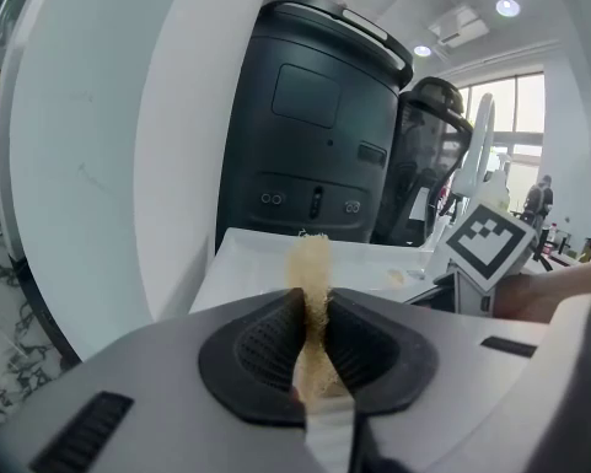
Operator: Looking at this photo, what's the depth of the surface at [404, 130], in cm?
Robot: 57.9
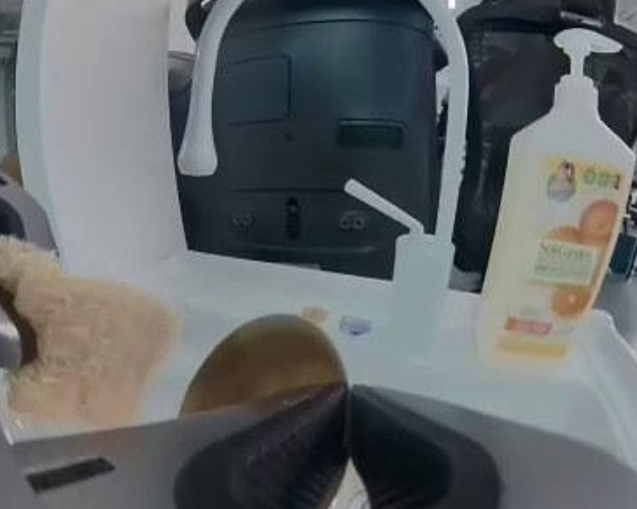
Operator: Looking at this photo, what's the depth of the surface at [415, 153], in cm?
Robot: 44.6
